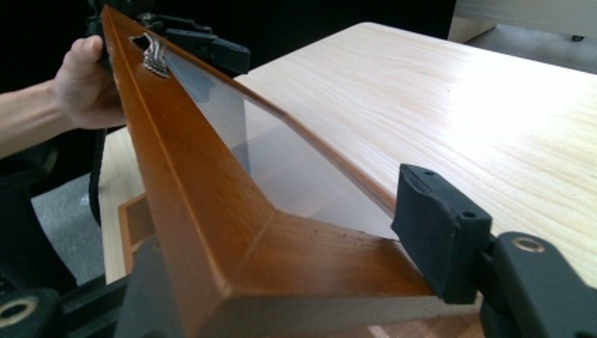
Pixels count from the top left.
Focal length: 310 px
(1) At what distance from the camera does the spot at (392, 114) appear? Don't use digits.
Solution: Forty-one centimetres
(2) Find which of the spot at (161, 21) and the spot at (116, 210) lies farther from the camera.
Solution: The spot at (116, 210)
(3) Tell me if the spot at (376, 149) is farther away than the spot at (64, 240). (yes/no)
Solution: No
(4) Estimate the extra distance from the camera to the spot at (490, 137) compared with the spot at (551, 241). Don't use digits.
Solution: Ten centimetres
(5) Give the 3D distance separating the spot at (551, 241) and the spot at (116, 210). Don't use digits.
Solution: Forty-five centimetres
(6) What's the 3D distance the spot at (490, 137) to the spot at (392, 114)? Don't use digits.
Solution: Twelve centimetres
